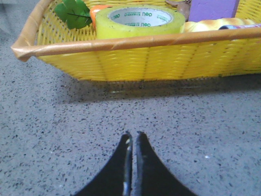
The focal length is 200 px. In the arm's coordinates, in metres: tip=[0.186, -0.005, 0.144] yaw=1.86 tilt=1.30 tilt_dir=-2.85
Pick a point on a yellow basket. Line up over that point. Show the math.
Yellow basket: pixel (134, 55)
Spot straight below the gripper: (134, 183)
Offset right in the picture ~ 0.004 m
Offset up in the picture ~ 0.087 m
Picture right, in the arm's axes = (cos(yaw), sin(yaw)) = (cos(1.86), sin(1.86)) = (-0.285, 0.958)
Picture up, in the arm's axes = (-sin(yaw), cos(yaw)) = (-0.958, -0.285)
Move = offset right * picture right + offset up * picture up = 0.004 * (-0.285, 0.958) + 0.087 * (-0.958, -0.285) = (-0.084, -0.021) m
Target = tip + move = (0.186, -0.005) + (-0.084, -0.021) = (0.102, -0.026) m
Distance to move = sqrt((-0.084)**2 + (-0.021)**2) = 0.087 m
Lined up before the move (within 0.02 m)? 0.087 >= 0.02, so no
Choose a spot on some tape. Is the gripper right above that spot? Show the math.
Tape: pixel (137, 20)
Spot straight below the gripper: (134, 183)
Offset right in the picture ~ 0.011 m
Offset up in the picture ~ 0.223 m
Picture right, in the arm's axes = (cos(yaw), sin(yaw)) = (cos(1.86), sin(1.86)) = (-0.285, 0.958)
Picture up, in the arm's axes = (-sin(yaw), cos(yaw)) = (-0.958, -0.285)
Move = offset right * picture right + offset up * picture up = 0.011 * (-0.285, 0.958) + 0.223 * (-0.958, -0.285) = (-0.217, -0.053) m
Target = tip + move = (0.186, -0.005) + (-0.217, -0.053) = (-0.031, -0.058) m
Distance to move = sqrt((-0.217)**2 + (-0.053)**2) = 0.223 m
Lined up (within 0.02 m)? 0.223 >= 0.02, so no
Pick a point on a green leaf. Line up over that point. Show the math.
Green leaf: pixel (73, 11)
Spot straight below the gripper: (134, 183)
Offset right in the picture ~ -0.088 m
Offset up in the picture ~ 0.252 m
Picture right, in the arm's axes = (cos(yaw), sin(yaw)) = (cos(1.86), sin(1.86)) = (-0.285, 0.958)
Picture up, in the arm's axes = (-sin(yaw), cos(yaw)) = (-0.958, -0.285)
Move = offset right * picture right + offset up * picture up = -0.088 * (-0.285, 0.958) + 0.252 * (-0.958, -0.285) = (-0.216, -0.156) m
Target = tip + move = (0.186, -0.005) + (-0.216, -0.156) = (-0.030, -0.161) m
Distance to move = sqrt((-0.216)**2 + (-0.156)**2) = 0.266 m
Lined up before the move (within 0.02 m)? 0.266 >= 0.02, so no
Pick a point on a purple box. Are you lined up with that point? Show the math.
Purple box: pixel (214, 9)
Spot straight below the gripper: (134, 183)
Offset right in the picture ~ 0.124 m
Offset up in the picture ~ 0.232 m
Picture right, in the arm's axes = (cos(yaw), sin(yaw)) = (cos(1.86), sin(1.86)) = (-0.285, 0.958)
Picture up, in the arm's axes = (-sin(yaw), cos(yaw)) = (-0.958, -0.285)
Move = offset right * picture right + offset up * picture up = 0.124 * (-0.285, 0.958) + 0.232 * (-0.958, -0.285) = (-0.258, 0.053) m
Target = tip + move = (0.186, -0.005) + (-0.258, 0.053) = (-0.072, 0.048) m
Distance to move = sqrt((-0.258)**2 + 0.053**2) = 0.263 m
Lined up (within 0.02 m)? 0.263 >= 0.02, so no
